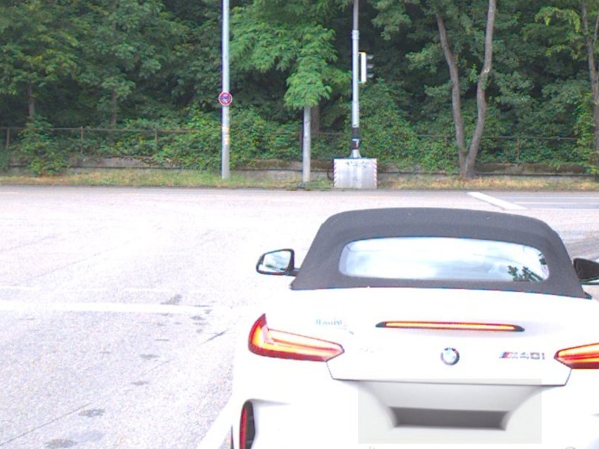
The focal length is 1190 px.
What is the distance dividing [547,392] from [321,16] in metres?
37.5

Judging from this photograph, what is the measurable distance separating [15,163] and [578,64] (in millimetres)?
20103

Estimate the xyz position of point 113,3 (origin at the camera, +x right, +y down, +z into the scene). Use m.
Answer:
(-6.37, -7.27, 41.45)

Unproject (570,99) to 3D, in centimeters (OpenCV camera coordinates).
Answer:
(917, -405, 3946)

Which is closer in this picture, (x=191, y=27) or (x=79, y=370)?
(x=79, y=370)

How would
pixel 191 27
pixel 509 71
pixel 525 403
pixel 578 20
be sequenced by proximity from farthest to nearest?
pixel 191 27
pixel 509 71
pixel 578 20
pixel 525 403

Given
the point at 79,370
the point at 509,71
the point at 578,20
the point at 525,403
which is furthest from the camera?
the point at 509,71

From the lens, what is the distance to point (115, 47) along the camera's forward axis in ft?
133

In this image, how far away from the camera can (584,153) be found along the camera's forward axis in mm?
39628

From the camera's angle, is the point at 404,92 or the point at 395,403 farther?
the point at 404,92

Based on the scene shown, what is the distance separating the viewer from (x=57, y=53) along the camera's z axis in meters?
39.0

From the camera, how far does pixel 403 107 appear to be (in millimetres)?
43382

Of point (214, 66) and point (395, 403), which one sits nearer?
point (395, 403)

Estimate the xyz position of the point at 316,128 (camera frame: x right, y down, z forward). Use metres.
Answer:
(0.58, -3.26, 41.95)

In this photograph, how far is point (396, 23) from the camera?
39.6 meters

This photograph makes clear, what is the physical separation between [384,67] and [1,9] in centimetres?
1338

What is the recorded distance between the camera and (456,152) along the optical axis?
133ft

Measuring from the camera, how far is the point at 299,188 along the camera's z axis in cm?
3898

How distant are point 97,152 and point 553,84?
16.2m

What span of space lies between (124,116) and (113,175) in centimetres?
435

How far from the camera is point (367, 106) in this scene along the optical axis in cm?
4091

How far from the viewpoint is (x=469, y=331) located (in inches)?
180

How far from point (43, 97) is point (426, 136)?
1352 centimetres
